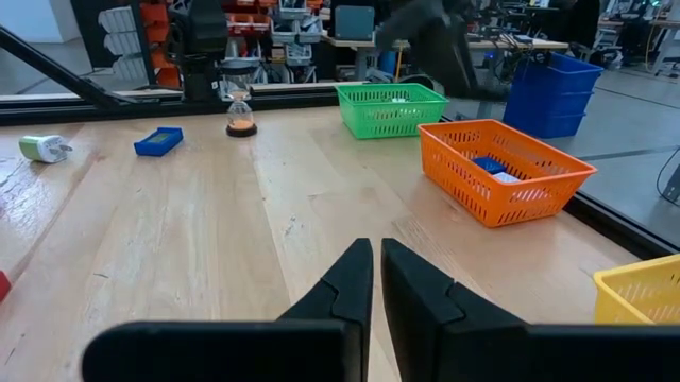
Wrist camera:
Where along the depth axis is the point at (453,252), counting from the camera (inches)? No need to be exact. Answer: About 12 inches from the camera.
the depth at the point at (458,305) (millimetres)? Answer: It's roughly 64 millimetres from the lens.
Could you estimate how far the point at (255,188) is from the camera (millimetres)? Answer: Estimated at 379 millimetres.
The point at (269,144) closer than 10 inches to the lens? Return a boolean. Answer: False
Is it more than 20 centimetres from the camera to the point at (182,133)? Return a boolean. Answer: True
